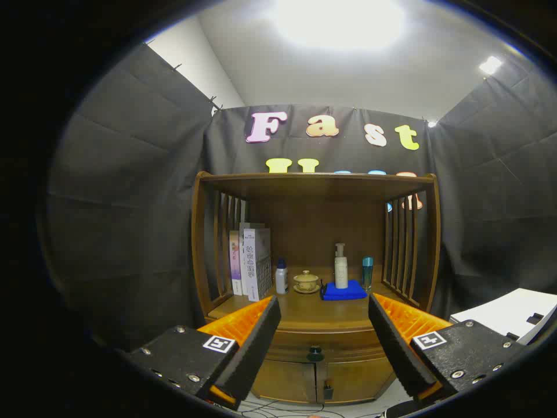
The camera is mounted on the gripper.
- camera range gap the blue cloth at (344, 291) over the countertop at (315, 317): 124 millimeters.
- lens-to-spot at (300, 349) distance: 313 millimeters.
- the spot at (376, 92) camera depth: 1858 millimeters.
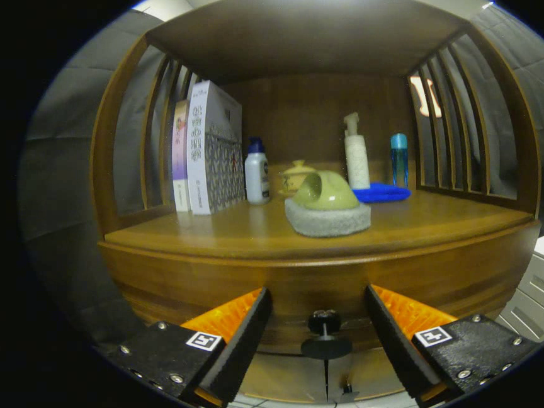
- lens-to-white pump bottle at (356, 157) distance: 366 millimeters.
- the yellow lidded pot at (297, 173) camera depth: 358 millimeters.
